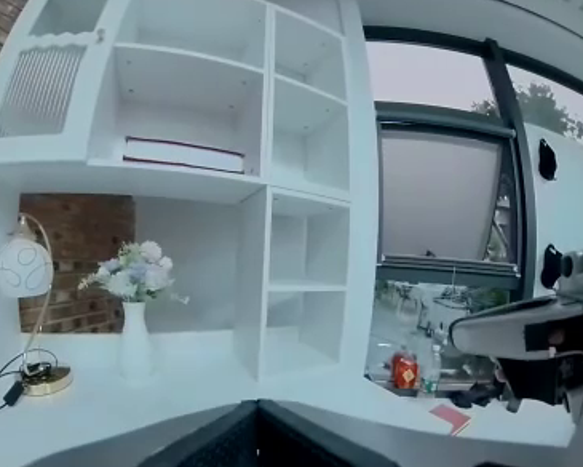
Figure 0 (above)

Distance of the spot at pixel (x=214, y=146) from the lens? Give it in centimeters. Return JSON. {"estimate_cm": 76.5}
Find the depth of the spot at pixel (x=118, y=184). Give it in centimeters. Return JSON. {"estimate_cm": 52.7}
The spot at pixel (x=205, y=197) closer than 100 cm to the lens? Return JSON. {"estimate": true}
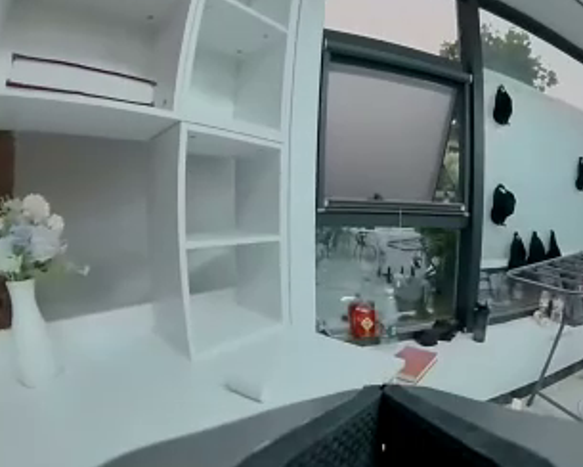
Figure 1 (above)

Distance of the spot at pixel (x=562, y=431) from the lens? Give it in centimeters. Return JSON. {"estimate_cm": 4.5}
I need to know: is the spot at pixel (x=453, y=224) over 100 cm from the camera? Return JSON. {"estimate": true}
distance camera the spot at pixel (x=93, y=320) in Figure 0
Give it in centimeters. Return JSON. {"estimate_cm": 77.7}
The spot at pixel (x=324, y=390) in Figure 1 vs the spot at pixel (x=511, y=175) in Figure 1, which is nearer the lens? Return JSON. {"estimate": "spot at pixel (x=324, y=390) in Figure 1"}
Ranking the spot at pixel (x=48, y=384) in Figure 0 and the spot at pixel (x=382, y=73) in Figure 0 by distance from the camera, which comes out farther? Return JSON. {"estimate": "spot at pixel (x=382, y=73) in Figure 0"}
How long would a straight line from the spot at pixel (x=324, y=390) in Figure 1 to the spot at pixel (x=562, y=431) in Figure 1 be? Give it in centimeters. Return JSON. {"estimate_cm": 49.5}
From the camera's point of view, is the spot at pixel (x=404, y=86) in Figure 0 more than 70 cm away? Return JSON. {"estimate": true}
